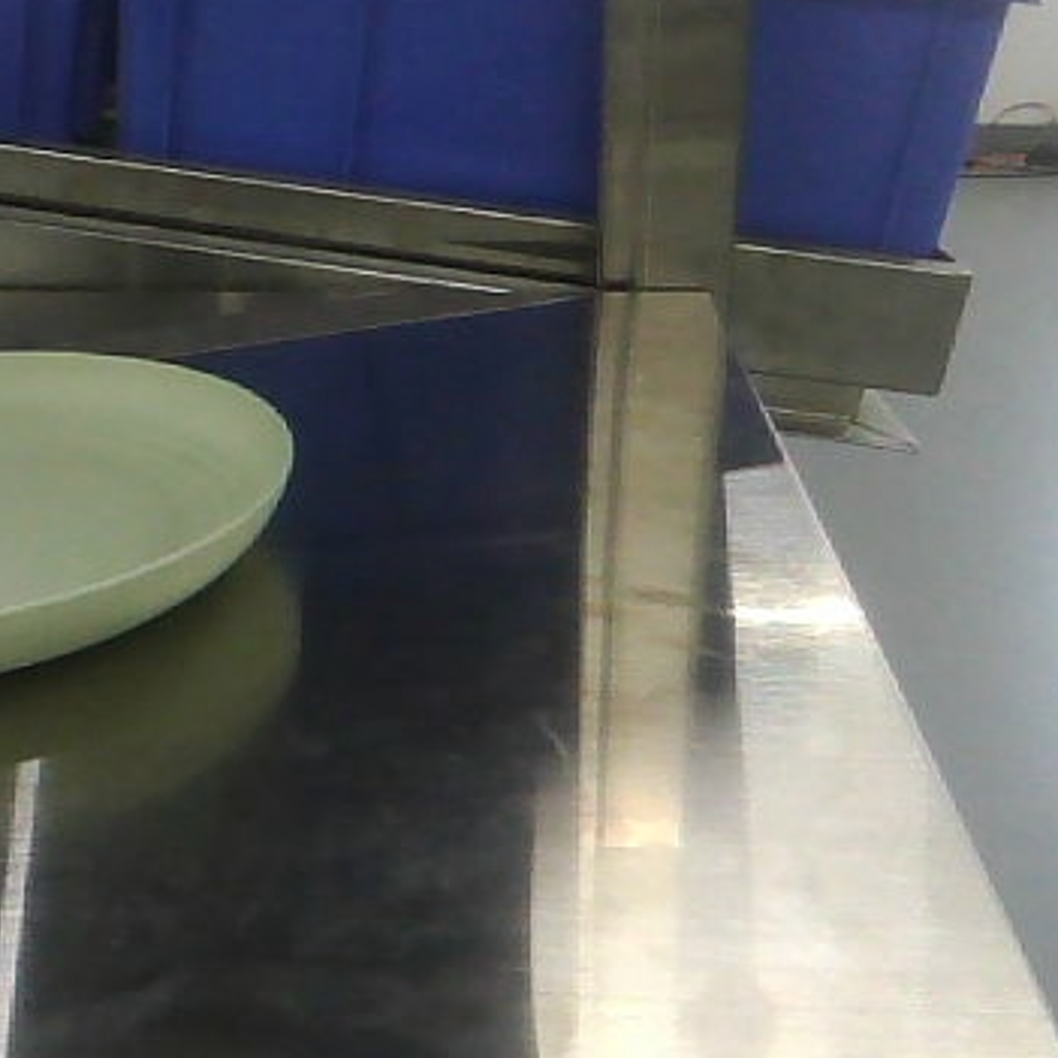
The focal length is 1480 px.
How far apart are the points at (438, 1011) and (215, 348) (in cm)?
58.2
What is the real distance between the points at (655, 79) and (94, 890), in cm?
52.2
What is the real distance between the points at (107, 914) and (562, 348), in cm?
58.4
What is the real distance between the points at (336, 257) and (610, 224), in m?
0.149
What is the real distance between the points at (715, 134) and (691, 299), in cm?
7.9
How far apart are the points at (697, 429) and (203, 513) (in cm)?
36.5
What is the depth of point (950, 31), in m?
0.768
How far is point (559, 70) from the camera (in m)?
0.775
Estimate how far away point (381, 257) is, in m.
0.788
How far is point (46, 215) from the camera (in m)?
0.785
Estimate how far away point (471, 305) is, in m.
0.793
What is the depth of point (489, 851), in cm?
31.7
